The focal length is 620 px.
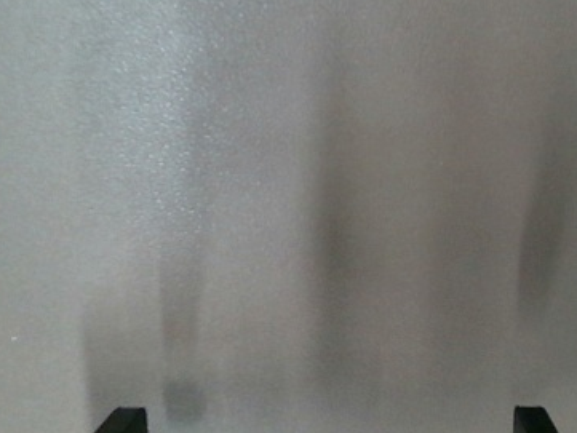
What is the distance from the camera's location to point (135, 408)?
0.513 ft

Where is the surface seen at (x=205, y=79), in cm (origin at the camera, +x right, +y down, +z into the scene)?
(-2.0, -3.4, 15.3)

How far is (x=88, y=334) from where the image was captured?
0.168m

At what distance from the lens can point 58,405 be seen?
0.173 meters

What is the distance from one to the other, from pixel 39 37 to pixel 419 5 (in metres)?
0.091

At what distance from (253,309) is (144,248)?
0.031 meters

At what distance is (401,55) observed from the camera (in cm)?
14.9

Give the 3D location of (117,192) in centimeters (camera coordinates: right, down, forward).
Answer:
(-4.2, -0.6, 16.0)

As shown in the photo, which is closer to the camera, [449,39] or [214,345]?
[449,39]

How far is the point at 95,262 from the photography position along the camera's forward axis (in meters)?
0.164

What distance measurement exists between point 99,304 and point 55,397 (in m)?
0.028

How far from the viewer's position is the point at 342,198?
15.7 centimetres

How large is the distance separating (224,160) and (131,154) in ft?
0.074

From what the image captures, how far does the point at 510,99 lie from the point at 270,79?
6.0 cm

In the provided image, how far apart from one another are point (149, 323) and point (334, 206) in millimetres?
57

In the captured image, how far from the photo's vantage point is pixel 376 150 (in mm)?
154

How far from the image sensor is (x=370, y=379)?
0.167 meters

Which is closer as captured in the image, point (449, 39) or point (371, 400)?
point (449, 39)

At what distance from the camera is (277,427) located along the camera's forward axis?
0.563 ft

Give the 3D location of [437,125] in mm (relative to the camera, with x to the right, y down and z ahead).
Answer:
(37, -23, 152)
